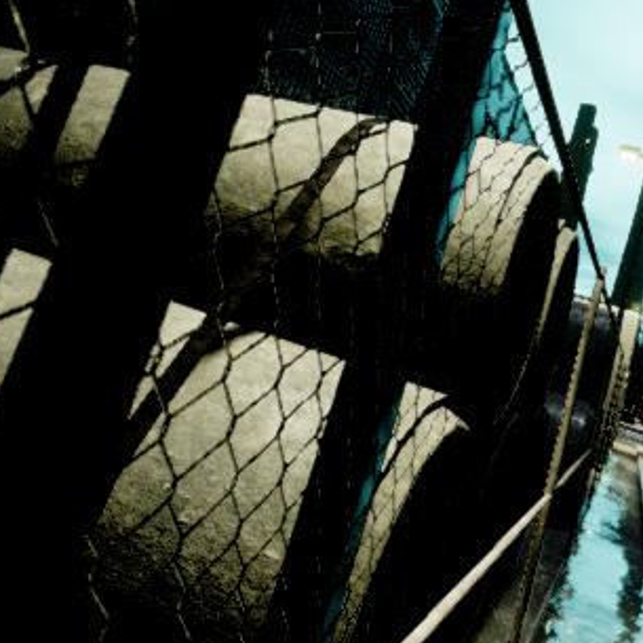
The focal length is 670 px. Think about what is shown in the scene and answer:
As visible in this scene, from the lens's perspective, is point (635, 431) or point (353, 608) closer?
point (353, 608)

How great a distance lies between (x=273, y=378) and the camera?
3.64m

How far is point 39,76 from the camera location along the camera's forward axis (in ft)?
18.7

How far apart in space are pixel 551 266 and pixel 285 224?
2.45m

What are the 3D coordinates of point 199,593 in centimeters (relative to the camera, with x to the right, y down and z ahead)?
(-46, 105, 311)

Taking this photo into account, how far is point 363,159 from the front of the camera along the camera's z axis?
14.0 feet

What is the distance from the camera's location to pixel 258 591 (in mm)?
3016

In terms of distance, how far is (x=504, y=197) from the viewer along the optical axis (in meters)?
3.84

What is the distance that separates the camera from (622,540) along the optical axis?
11.9 metres

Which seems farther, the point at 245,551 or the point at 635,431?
the point at 635,431

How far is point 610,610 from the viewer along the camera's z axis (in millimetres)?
7960

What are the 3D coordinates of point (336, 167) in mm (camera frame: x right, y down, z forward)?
(108, -1010, 4267)

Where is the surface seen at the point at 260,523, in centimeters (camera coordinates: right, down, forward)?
(-22, 80, 310)

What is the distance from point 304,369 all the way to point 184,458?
0.74 meters

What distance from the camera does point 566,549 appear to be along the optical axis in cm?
923

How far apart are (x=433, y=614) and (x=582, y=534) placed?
1008 cm

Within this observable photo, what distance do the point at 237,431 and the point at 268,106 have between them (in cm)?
262

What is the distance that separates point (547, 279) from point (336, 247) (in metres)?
2.16

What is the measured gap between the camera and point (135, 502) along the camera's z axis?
3.33 meters

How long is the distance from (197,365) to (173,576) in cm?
99
